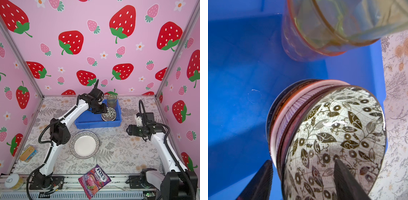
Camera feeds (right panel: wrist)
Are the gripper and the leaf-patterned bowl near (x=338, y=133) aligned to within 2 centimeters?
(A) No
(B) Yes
(A) No
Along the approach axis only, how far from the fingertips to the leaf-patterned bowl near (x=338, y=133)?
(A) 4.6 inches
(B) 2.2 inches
(B) 2.2 inches
